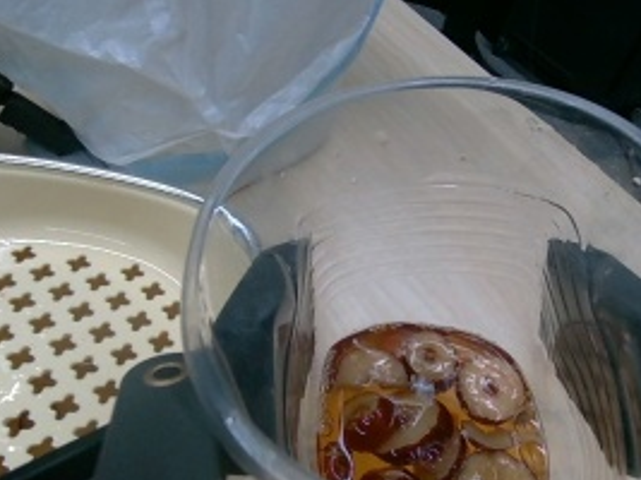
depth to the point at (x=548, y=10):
62.1in
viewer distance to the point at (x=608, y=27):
57.3in
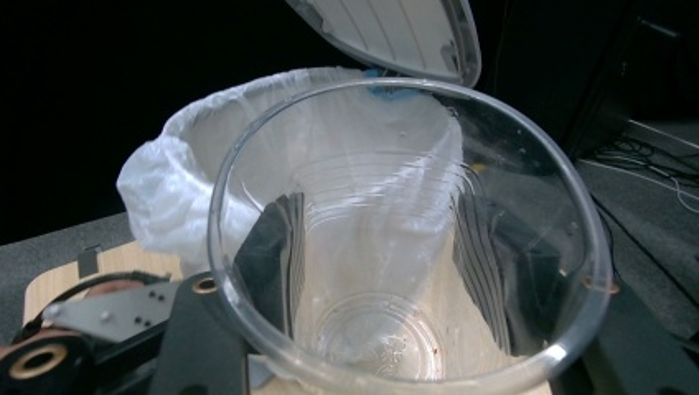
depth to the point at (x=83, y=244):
52.8in
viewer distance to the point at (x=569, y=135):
60.1in
